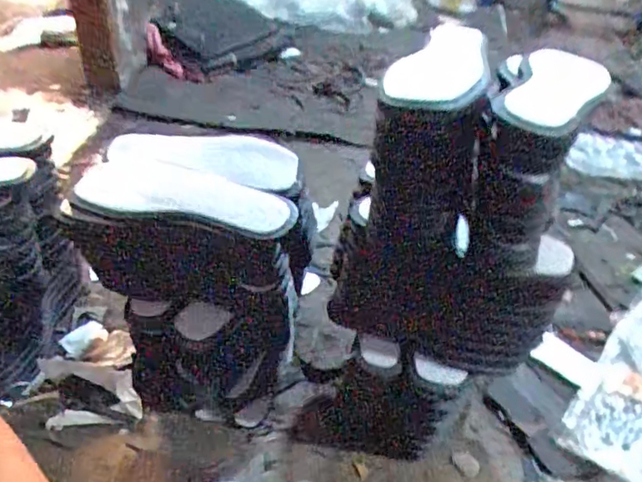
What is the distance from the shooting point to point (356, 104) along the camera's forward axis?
5.048 feet

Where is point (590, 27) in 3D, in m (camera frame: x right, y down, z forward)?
(1.122, -0.889, 2.266)

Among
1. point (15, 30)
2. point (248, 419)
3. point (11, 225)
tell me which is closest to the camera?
point (11, 225)

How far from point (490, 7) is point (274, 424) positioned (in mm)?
1794

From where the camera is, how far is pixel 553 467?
68.2 cm

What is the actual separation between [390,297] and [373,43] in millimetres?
1627

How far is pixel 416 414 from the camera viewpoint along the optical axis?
64.7 cm

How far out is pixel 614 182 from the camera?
1187 millimetres

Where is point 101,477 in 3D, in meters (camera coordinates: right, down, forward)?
(-0.246, 0.265, 0.610)

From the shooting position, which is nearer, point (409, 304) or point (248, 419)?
point (409, 304)

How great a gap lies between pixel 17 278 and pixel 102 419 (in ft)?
0.695

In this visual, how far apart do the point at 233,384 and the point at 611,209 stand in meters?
0.845

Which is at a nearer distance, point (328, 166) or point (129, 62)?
point (328, 166)

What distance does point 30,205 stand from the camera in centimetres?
64.4

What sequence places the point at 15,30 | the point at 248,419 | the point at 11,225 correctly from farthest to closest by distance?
the point at 15,30
the point at 248,419
the point at 11,225

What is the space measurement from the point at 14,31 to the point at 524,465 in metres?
2.425

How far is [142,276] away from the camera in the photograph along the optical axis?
67.4 cm

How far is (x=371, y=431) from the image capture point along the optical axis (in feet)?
2.209

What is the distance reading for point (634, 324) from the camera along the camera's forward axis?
2.458ft

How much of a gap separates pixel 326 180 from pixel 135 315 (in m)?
0.687

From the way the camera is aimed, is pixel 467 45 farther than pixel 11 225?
No

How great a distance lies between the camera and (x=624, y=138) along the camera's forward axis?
1315 mm

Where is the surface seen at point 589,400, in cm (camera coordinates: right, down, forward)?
(35.0, 20.8, 71.0)
